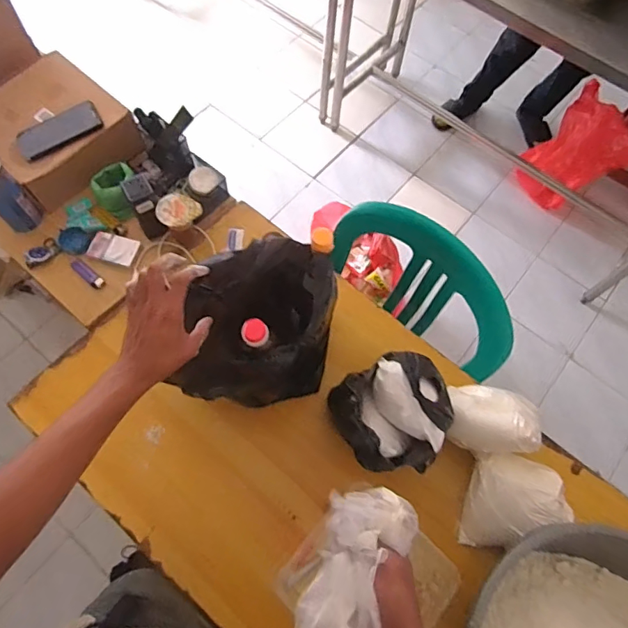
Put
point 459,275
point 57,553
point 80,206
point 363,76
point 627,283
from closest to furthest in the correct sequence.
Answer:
point 459,275 → point 80,206 → point 57,553 → point 627,283 → point 363,76

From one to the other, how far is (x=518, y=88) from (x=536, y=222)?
2.023 ft

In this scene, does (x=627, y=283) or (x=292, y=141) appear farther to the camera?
(x=292, y=141)

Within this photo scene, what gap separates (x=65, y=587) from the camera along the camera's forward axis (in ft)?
4.598

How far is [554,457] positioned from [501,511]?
0.171 metres

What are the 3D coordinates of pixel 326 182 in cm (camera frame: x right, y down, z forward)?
(5.1, -54.8, 197.2)

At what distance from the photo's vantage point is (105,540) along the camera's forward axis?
4.777 feet

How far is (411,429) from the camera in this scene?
70.3cm

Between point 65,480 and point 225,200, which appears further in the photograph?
point 225,200

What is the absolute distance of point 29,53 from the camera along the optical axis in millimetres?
1025

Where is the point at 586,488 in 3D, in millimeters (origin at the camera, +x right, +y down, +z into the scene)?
(481, 308, 832)

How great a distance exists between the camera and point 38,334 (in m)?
1.651

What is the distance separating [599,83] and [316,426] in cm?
182.9

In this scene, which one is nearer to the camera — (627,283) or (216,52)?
(627,283)

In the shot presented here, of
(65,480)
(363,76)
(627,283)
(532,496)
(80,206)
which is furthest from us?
(363,76)

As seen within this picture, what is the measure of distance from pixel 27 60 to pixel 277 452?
0.986m

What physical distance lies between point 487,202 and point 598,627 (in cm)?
159.9

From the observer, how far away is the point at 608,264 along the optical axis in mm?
1720

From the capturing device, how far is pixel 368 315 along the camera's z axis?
94.0 centimetres

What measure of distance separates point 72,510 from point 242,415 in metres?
0.962

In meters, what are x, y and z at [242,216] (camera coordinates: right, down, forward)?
(-0.153, -0.210, 1.011)

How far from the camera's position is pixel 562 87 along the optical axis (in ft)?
6.337

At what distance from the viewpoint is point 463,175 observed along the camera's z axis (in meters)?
1.978
